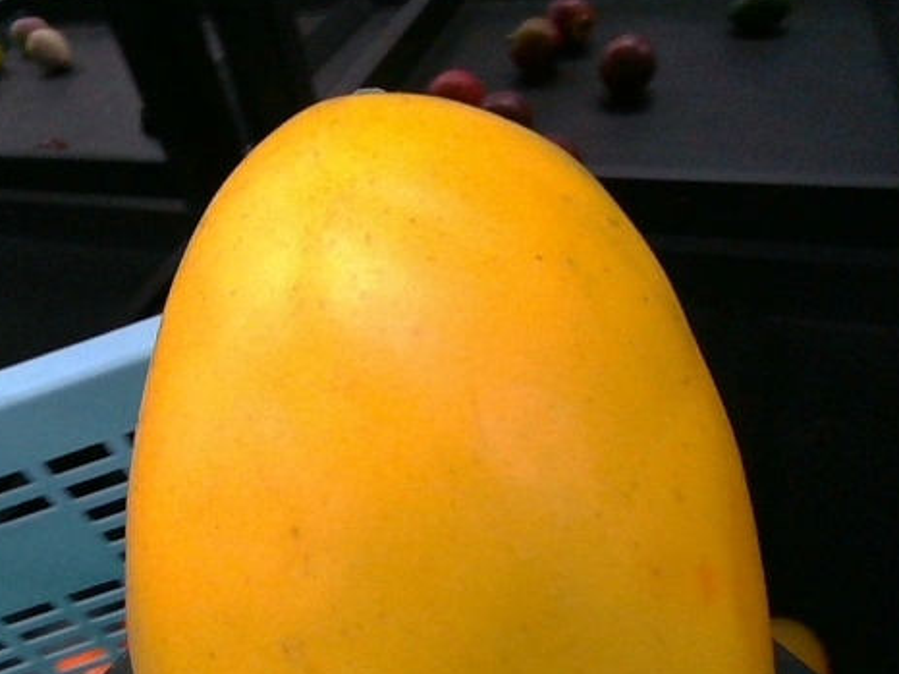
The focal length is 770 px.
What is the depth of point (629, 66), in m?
1.007
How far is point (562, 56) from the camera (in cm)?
114.9
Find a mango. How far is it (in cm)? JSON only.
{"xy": [446, 524], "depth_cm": 6.0}
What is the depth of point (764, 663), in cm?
6.8
